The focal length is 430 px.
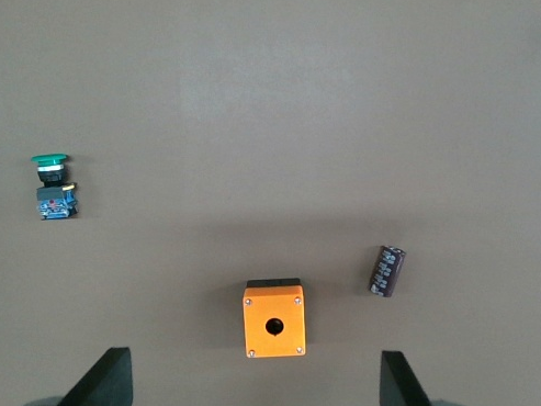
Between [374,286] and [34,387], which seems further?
[34,387]

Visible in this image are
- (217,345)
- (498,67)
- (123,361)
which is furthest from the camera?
(217,345)

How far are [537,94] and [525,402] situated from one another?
0.43 meters

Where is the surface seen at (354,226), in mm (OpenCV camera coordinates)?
(110, 31, 549)

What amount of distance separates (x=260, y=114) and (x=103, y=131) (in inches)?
7.76

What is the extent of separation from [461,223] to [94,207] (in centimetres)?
47.6

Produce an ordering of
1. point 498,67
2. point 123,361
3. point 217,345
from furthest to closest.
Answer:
point 217,345, point 498,67, point 123,361

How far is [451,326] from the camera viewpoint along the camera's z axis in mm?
568

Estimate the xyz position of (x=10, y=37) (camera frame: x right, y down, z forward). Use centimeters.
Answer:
(-31.3, -19.9, 52.3)

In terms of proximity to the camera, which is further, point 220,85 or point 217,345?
point 217,345

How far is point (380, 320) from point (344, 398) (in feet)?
0.41

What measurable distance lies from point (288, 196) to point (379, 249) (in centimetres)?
13.9

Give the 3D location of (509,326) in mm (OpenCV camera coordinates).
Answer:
(330, 170, 566)

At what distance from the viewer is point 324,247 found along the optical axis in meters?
0.56

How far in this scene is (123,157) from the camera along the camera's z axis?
543mm

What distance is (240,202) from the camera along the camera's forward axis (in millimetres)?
548

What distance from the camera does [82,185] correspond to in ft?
1.80

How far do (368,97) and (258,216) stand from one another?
0.20 m

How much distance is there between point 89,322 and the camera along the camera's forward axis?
57.9 cm

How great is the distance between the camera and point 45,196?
523 mm

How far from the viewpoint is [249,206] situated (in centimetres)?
54.8

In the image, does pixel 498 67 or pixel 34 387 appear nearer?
pixel 498 67

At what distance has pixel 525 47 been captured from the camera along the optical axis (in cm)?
50.9
